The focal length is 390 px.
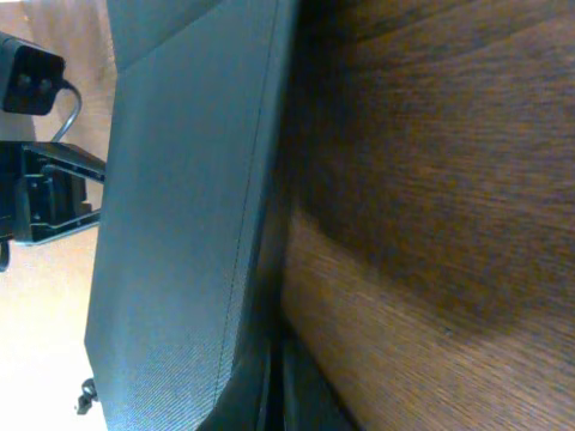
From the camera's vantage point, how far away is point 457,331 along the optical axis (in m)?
0.096

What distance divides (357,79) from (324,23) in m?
0.018

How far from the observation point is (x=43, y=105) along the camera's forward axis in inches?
10.06

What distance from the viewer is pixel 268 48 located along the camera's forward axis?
101 mm

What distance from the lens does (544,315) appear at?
0.077 m

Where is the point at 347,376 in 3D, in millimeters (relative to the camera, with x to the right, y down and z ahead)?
(23, 61, 147)

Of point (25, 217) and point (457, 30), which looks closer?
point (457, 30)

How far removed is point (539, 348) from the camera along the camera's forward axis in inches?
3.15

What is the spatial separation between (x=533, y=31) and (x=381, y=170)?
0.044 metres

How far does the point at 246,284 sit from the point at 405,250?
4.3cm

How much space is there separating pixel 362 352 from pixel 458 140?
0.271ft

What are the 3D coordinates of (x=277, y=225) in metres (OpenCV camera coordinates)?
(-0.004, 0.004, 0.150)

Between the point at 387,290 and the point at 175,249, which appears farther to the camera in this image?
the point at 175,249

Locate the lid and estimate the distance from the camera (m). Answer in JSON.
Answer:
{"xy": [191, 180], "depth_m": 0.141}

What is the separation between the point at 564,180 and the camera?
0.220ft

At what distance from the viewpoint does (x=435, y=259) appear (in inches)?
3.74

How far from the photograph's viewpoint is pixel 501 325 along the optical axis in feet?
0.281

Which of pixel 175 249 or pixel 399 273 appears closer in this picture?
pixel 399 273
